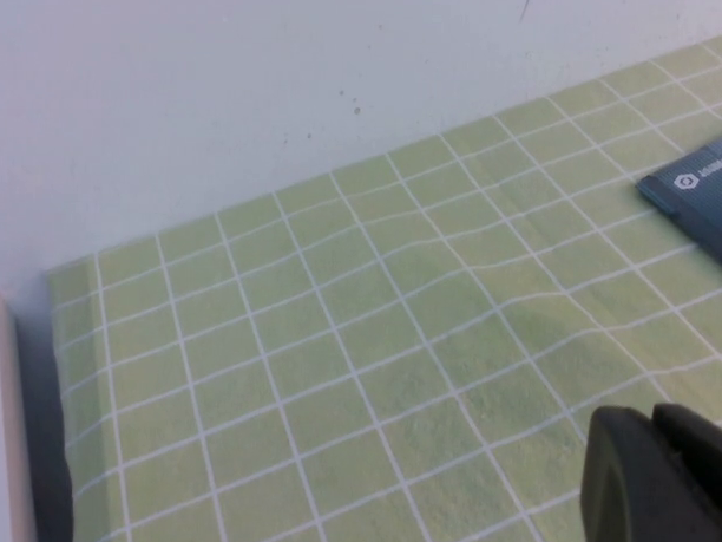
1. Estimate the camera's range to the surface at (696, 523). A rough figure will do. Spell it out.
Eight centimetres.
2. Range to the surface at (691, 202)? A rough figure will do. Spell it out.
Forty-eight centimetres.
3. From where this photo was taken, how far away is the surface at (591, 269)? A rough figure will do. Spell it out.
Forty-six centimetres.
